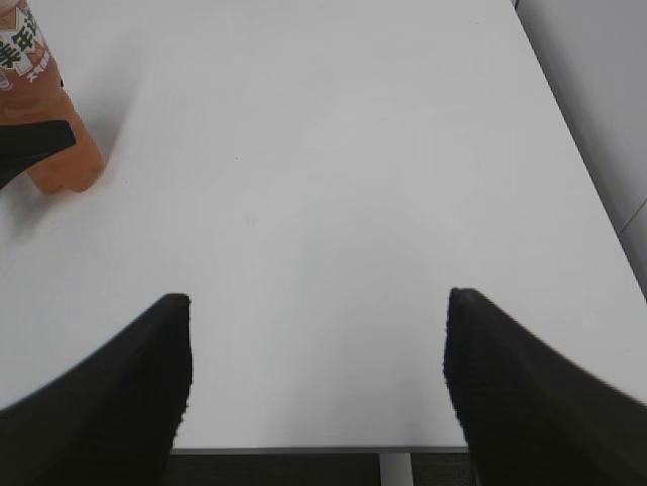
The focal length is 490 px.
Would nudging the label at x=25, y=56 a little to the left in the camera's view make the gap between the label at x=25, y=56 and the gripper larger or smaller?
larger

If the image were mistakenly rotated 180 degrees, which side of centre would the bottle at x=34, y=96 land on, right or left?
right

If you faced the camera, which of your ears, left or right, would be nearer to the label at x=25, y=56?
right

To centre the bottle at x=34, y=96, which direction would be counterproductive to pan, right or left?
right

